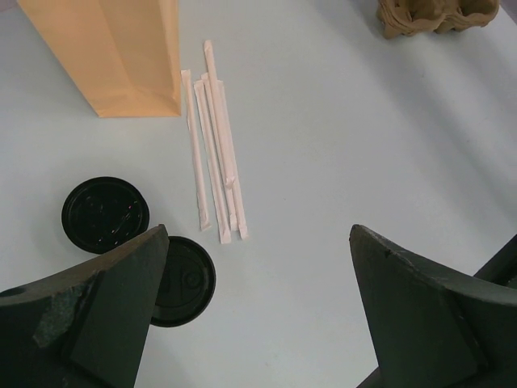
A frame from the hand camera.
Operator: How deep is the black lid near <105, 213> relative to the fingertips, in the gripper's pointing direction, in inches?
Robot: roughly 5.5 in
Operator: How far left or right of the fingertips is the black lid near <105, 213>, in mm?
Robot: 181 mm left
